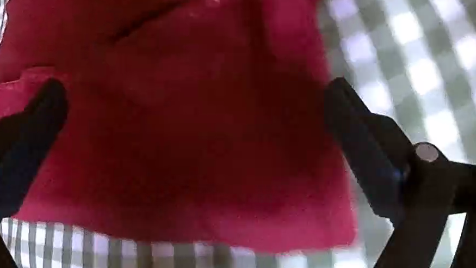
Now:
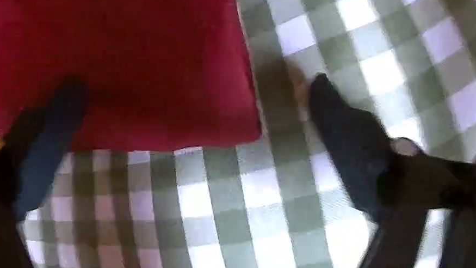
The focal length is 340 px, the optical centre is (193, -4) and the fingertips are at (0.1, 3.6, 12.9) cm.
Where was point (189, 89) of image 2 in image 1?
[291, 197]
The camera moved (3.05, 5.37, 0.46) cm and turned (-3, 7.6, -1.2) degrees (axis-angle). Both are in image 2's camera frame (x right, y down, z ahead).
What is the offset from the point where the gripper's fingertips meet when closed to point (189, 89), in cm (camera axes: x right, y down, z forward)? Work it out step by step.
Same point in image 1: (291, 197)
Lens distortion: too large to triangulate
Estimated depth ≈ 15.0 cm
Right of the camera = (x - centre x) · depth / focal length = (189 - 193) · 15.0 / 340 = -0.2 cm
Down from the camera = (y - centre y) · depth / focal length = (89 - (-4)) · 15.0 / 340 = 4.1 cm
Offset = (right, down, depth) - fingertips = (-0.2, 4.1, 15.0) - (0.1, 3.6, 12.9) = (-0.3, 0.5, 2.1) cm
Would the fingertips close on that exact spot? no
